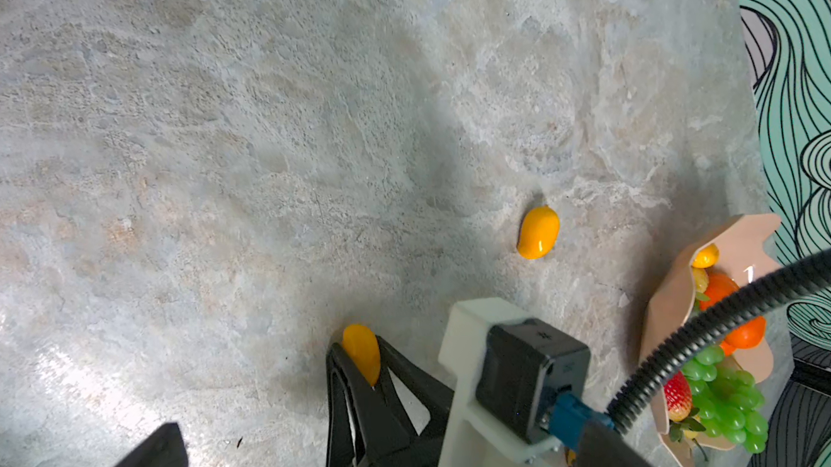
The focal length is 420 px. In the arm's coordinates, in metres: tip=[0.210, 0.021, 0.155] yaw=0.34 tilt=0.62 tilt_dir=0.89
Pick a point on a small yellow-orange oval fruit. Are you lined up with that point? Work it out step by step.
Small yellow-orange oval fruit: at (539, 225)
Going straight down, the gripper lands at: (232, 259)
Offset right in the image ≈ 0.217 m
Offset up in the image ≈ -0.006 m (measured parallel to the ground, though from here the point appears above the landing spot)
Image right, in the arm's axes = (cos(yaw), sin(yaw)) = (cos(0.34), sin(0.34)) = (0.943, 0.333)
Image up, in the arm's axes = (-sin(yaw), cos(yaw)) = (-0.333, 0.943)
Move = offset right × image right + offset up × image up = 0.217 × (0.943, 0.333) + (-0.006) × (-0.333, 0.943) = (0.207, 0.067) m
Goal = tip + move = (0.210, 0.021) + (0.207, 0.067) = (0.417, 0.088) m
Distance to move = √(0.207² + 0.067²) = 0.218 m
Lined up (within 0.02 m)? 0.218 ≥ 0.02, so no
